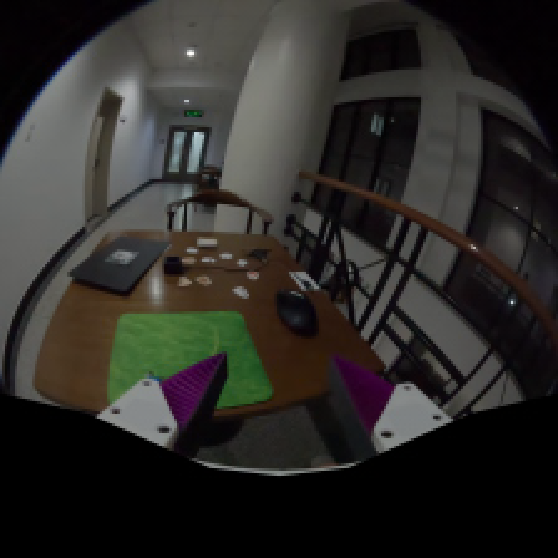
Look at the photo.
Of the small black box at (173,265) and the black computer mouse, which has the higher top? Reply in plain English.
It's the black computer mouse.

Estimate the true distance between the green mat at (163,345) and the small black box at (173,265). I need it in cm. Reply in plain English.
My estimate is 24.4cm.

